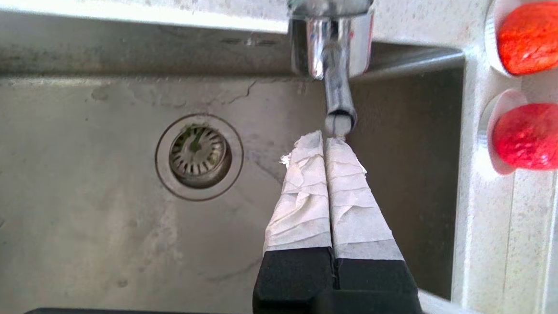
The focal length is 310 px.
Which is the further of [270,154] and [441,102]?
[270,154]

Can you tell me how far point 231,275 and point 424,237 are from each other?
0.909 ft

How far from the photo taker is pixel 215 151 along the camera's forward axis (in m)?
0.442

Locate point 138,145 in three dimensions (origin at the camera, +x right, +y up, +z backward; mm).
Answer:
(-172, 14, -391)

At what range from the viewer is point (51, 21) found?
0.182 meters

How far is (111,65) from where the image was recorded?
317mm

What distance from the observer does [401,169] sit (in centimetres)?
43.5

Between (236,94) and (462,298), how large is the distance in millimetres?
395

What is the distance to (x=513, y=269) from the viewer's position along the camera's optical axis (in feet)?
1.378

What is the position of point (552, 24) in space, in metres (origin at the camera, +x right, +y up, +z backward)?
(0.281, 0.136, -0.312)

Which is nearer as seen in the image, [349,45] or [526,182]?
[349,45]

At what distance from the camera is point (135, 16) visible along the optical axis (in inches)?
7.36

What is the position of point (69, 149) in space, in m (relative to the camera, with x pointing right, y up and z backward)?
(-0.231, 0.009, -0.356)

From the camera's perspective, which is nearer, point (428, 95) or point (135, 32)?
point (135, 32)

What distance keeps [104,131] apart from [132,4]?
22.9 cm

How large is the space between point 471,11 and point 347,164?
1.134 ft

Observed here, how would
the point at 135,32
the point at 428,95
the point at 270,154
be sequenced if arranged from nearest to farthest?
the point at 135,32 < the point at 428,95 < the point at 270,154

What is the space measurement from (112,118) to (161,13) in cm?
22.5

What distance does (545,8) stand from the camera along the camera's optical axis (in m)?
0.320

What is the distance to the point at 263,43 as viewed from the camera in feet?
0.878

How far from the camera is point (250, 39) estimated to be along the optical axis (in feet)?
0.822

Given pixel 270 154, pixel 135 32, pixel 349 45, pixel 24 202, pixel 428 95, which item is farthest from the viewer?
pixel 270 154

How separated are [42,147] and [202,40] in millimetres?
232
